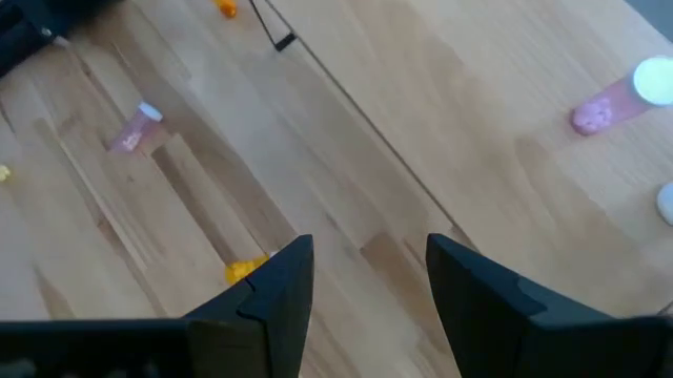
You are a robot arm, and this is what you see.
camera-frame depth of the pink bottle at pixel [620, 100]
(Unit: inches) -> 7 inches.
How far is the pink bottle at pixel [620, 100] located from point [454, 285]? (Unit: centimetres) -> 18 centimetres.
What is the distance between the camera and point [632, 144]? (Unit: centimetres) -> 23 centimetres.
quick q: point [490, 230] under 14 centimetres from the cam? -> No.
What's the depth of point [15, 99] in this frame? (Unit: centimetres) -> 44 centimetres.
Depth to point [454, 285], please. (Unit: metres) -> 0.09 metres.
